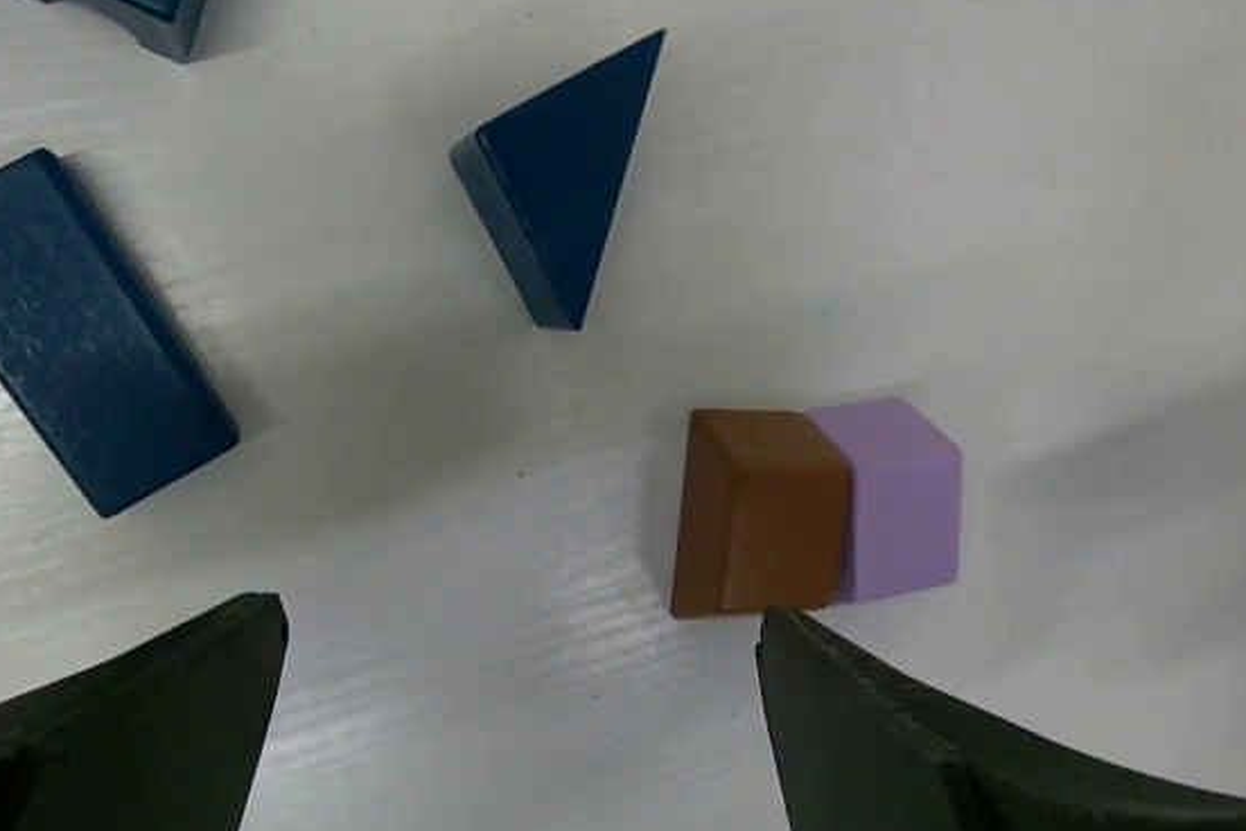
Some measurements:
How wide do my fingers need to spread to hold the brown-orange block @ (768, 482)? -> Around 4 centimeters.
Tell which is farther away: the dark blue block @ (16, 254) or the lavender block @ (904, 536). -> The lavender block.
Estimate how far from the lens the brown-orange block @ (768, 482) is. -> Around 19 centimeters.
